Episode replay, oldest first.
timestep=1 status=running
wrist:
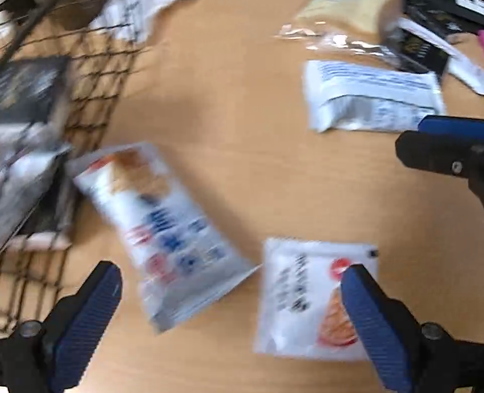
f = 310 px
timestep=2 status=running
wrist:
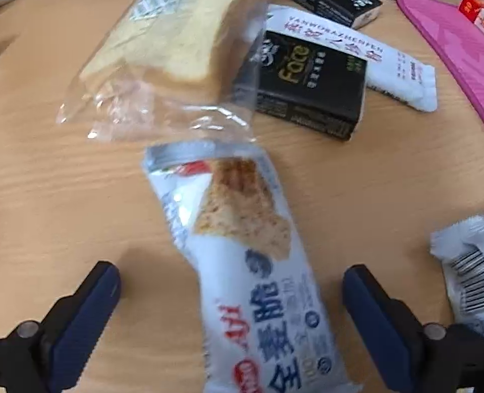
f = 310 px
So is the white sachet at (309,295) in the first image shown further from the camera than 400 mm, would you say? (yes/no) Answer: No.
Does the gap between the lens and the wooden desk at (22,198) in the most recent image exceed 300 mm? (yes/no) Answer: No.
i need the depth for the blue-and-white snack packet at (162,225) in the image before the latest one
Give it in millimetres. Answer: Maybe 141 mm.
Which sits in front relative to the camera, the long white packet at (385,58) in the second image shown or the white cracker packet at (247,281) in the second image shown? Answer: The white cracker packet is closest.
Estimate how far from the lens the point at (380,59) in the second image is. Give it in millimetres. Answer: Looks like 164 mm.
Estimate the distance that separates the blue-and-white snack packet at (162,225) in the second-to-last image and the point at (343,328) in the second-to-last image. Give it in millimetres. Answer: About 103 mm.
